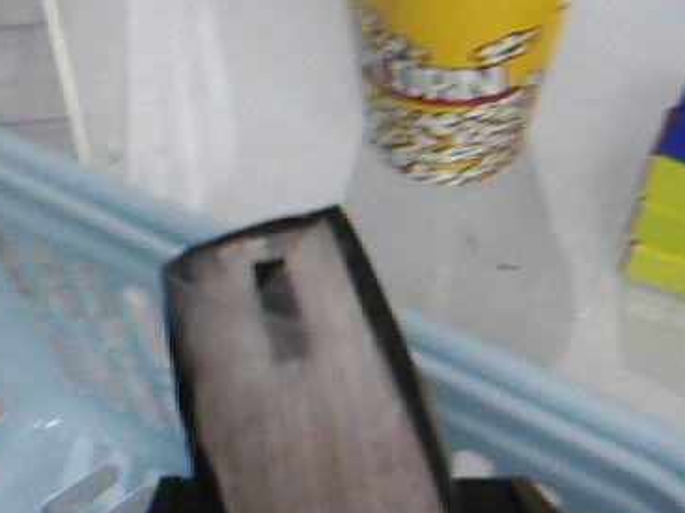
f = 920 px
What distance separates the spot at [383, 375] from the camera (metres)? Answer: 0.090 metres
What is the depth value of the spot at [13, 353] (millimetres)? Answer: 378 millimetres
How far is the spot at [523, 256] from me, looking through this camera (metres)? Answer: 0.459 metres
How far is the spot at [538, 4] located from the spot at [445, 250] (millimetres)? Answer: 133 millimetres
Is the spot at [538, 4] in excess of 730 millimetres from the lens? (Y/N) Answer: N
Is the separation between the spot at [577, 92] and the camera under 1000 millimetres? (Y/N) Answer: Y
